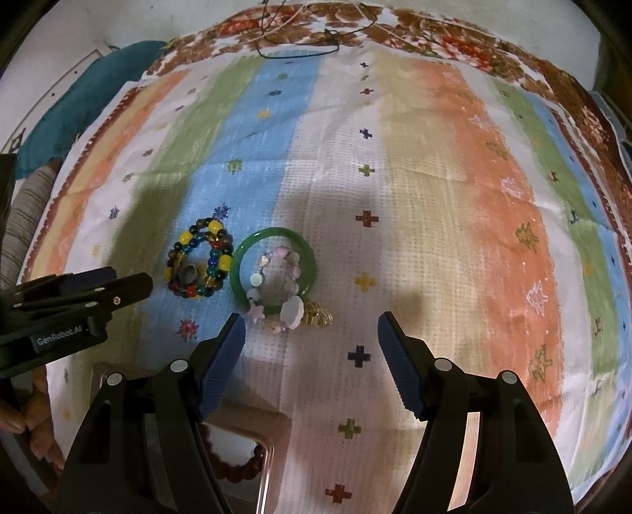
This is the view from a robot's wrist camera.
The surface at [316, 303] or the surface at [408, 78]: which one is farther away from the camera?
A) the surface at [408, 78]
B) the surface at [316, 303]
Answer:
A
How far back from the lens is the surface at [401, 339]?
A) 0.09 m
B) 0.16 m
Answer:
A
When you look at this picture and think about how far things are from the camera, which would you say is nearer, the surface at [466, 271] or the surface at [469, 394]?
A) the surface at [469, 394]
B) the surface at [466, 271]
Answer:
A
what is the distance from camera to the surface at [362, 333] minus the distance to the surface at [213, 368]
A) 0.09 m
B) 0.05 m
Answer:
A
